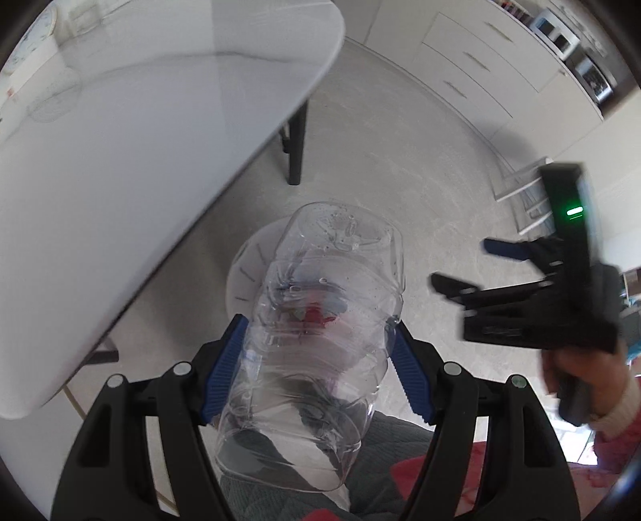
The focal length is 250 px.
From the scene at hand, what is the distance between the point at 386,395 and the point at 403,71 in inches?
78.70

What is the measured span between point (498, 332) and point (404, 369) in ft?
0.293

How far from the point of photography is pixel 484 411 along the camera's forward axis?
0.061 m

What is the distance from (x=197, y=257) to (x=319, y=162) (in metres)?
0.636

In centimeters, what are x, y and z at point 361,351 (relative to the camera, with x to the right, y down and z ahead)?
(2.7, 5.3, 13.8)

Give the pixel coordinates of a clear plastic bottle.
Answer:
(321,329)

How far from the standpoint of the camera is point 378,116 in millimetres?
1157

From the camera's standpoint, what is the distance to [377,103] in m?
1.188

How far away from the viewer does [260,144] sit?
0.144m

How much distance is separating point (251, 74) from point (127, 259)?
0.574 ft

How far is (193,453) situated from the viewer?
4.1 centimetres

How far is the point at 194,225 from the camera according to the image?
0.417 feet

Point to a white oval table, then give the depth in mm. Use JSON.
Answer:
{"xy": [140, 120], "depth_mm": 135}

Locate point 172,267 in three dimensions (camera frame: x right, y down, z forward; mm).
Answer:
(-538, 23, 812)

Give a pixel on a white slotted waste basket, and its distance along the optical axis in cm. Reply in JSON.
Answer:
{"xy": [246, 272], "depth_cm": 36.3}

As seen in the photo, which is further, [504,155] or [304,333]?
[504,155]

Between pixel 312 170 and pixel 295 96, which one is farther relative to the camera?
pixel 312 170

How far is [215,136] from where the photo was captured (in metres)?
0.141

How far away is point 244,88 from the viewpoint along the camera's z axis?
0.155 meters

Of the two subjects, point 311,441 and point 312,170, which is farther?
point 312,170
